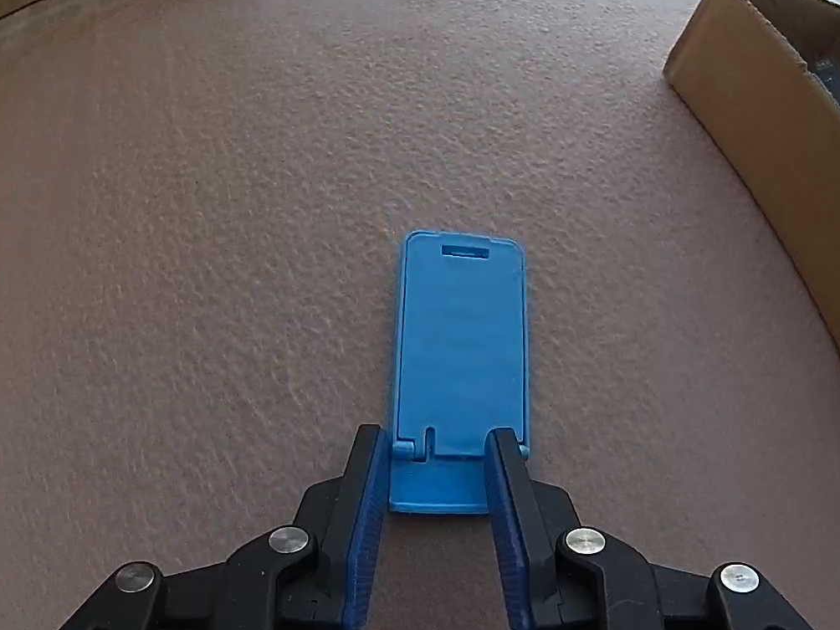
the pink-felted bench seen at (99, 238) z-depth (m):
0.138
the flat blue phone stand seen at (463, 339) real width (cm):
3.5
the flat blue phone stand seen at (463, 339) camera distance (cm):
13.4
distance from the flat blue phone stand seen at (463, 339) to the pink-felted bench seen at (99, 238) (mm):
119
